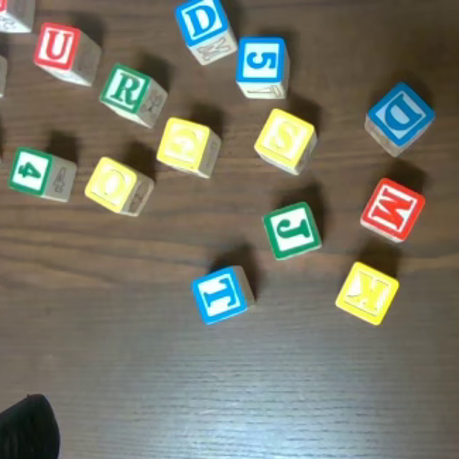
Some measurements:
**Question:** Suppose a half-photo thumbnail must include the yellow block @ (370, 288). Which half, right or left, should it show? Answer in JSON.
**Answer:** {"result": "right"}

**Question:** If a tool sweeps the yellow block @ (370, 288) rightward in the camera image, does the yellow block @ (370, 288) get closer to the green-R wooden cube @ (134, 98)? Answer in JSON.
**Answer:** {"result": "no"}

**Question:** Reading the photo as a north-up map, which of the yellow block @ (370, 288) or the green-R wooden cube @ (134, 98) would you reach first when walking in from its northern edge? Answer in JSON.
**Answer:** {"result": "the green-R wooden cube"}

